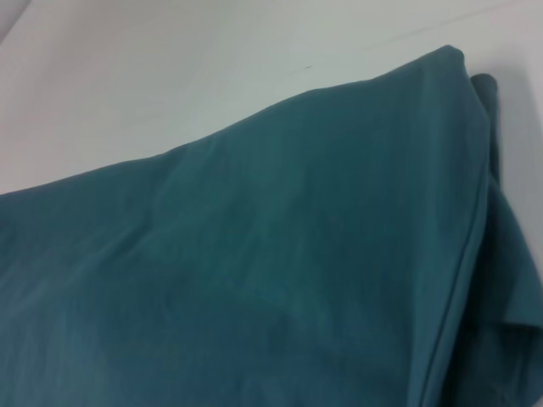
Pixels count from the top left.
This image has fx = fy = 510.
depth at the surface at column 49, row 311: 14.6 in
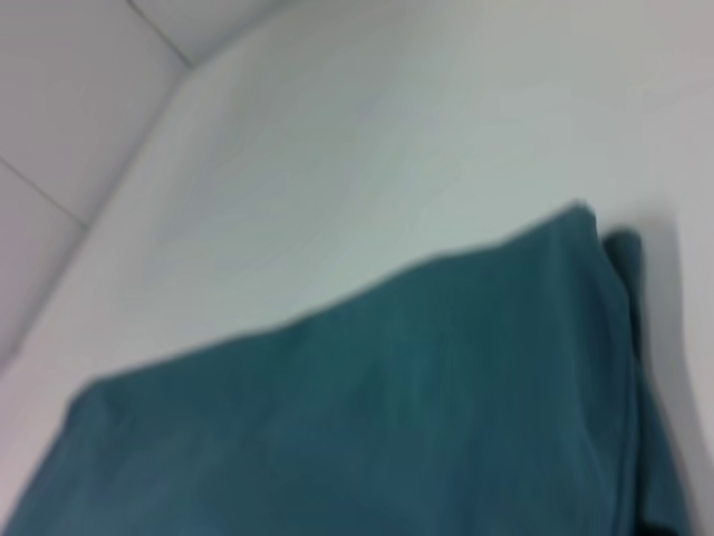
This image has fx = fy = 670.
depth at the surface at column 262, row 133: 30.7 in
